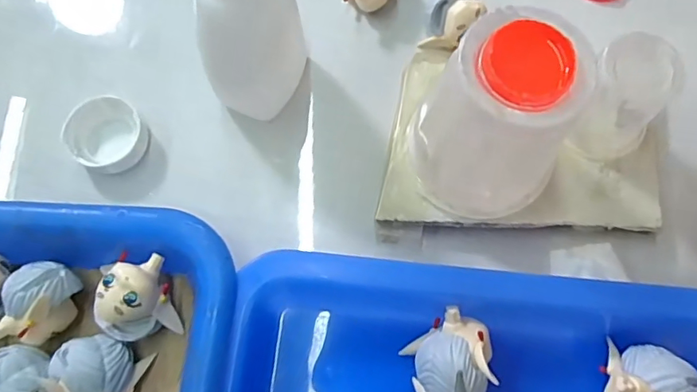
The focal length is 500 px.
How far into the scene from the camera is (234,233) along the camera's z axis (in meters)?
0.19

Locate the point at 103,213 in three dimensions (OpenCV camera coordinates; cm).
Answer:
(-8.4, 0.6, 17.4)

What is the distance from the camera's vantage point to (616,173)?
197mm

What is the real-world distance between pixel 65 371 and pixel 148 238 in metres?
0.05

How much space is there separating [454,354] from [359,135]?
97 millimetres

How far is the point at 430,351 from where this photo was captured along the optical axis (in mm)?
165

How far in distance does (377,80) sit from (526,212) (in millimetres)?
85

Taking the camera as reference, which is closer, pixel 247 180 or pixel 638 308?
pixel 638 308

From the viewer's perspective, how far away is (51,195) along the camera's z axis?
20.0cm

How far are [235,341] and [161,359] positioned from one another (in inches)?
1.41

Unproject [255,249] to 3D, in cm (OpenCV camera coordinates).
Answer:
(-3.5, 2.0, 19.0)

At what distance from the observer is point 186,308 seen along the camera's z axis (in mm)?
183

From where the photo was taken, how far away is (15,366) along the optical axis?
0.525ft

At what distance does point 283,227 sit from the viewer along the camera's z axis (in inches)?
7.79

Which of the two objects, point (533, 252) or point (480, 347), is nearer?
point (480, 347)

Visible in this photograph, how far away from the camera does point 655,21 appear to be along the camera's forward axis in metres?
0.23

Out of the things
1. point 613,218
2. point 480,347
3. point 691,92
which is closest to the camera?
point 480,347

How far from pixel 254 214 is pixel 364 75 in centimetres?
7.9

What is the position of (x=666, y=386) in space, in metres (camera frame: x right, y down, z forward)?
(0.097, 0.058, 0.154)

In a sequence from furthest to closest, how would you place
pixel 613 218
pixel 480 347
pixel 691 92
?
1. pixel 691 92
2. pixel 613 218
3. pixel 480 347

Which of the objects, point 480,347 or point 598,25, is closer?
point 480,347

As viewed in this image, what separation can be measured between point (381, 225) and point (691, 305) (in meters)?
0.10

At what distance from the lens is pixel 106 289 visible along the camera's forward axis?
0.16 meters
